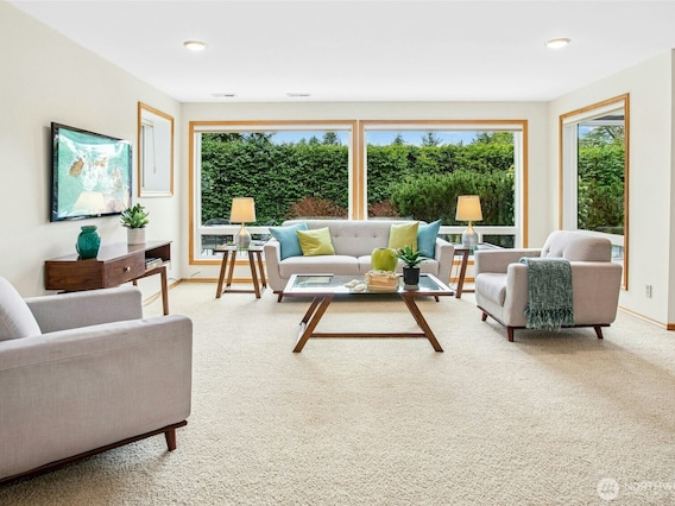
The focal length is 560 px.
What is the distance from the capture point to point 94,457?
232cm

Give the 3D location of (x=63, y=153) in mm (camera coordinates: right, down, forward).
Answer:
(-1963, -711, 3982)

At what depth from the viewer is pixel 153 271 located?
4.92 metres

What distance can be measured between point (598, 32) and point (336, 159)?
375 centimetres

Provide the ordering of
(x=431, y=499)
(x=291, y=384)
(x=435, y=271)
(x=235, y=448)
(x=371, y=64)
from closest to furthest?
(x=431, y=499), (x=235, y=448), (x=291, y=384), (x=371, y=64), (x=435, y=271)

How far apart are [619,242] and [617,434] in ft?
11.6

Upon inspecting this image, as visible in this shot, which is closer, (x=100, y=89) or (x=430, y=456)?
(x=430, y=456)

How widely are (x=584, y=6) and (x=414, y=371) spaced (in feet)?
8.39

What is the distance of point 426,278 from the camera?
4649 millimetres

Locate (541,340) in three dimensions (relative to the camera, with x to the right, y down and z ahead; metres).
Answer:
(1.55, 0.67, 4.32)

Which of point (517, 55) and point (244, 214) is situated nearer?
point (517, 55)

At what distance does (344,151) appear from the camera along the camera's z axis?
7.36 metres

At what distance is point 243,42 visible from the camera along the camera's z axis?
4333mm

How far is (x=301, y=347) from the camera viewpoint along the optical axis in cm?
397

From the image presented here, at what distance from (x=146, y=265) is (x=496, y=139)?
4821 mm

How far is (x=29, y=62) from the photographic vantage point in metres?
3.65

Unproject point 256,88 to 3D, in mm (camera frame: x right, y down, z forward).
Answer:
(-893, -1803, 6135)

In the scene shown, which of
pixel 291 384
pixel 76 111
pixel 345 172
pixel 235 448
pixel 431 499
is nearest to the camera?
pixel 431 499

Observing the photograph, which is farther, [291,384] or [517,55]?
[517,55]

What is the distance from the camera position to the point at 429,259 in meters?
6.16

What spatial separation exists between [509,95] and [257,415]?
5307 millimetres

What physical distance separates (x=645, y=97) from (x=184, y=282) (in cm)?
550

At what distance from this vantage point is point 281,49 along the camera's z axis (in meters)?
4.54
